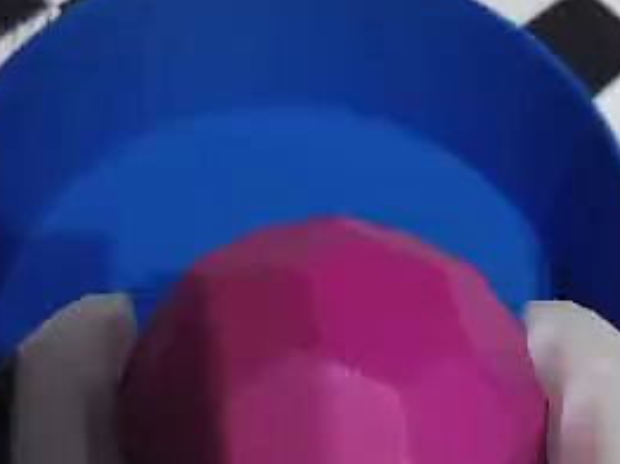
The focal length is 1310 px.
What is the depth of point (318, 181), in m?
0.222
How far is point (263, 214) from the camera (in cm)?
21.7
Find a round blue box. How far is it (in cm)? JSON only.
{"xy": [225, 95], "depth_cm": 22.3}
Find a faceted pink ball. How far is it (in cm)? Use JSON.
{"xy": [332, 401], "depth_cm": 9.6}
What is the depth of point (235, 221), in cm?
21.6
